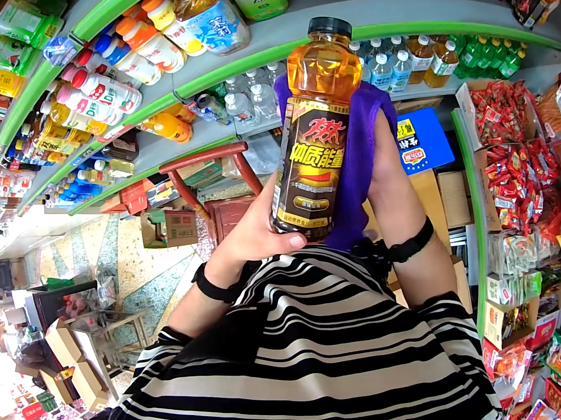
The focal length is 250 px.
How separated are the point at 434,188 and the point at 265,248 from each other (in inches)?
35.16

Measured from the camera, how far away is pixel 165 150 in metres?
0.90

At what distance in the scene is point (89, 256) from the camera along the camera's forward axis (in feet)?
5.41

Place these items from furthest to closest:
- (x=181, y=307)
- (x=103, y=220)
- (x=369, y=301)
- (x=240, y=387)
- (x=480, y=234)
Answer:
(x=103, y=220) → (x=480, y=234) → (x=181, y=307) → (x=369, y=301) → (x=240, y=387)

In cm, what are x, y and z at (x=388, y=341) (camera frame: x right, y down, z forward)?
(11.0, 13.0, 21.1)

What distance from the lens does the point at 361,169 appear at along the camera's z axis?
231 mm

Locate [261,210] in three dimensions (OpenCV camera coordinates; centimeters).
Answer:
(-2.1, 0.0, 28.0)

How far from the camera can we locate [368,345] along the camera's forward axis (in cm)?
21.1

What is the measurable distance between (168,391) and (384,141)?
0.32 metres

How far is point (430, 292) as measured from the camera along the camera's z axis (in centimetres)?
27.3

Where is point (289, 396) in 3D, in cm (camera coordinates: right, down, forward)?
(0.9, 15.2, 16.4)

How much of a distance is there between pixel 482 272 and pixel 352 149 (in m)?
0.84

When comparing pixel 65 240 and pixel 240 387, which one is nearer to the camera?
pixel 240 387

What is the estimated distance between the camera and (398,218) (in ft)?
0.92

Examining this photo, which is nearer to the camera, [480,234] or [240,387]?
[240,387]

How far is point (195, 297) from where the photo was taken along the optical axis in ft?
1.05

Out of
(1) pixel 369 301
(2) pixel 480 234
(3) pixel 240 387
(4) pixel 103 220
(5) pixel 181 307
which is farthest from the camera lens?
(4) pixel 103 220

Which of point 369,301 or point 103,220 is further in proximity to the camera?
point 103,220

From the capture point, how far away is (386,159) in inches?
9.19

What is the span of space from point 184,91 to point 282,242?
453mm

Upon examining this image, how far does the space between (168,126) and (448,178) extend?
1060 mm

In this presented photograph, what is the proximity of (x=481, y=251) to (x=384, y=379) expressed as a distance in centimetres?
79.8

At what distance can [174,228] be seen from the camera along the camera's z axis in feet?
4.03
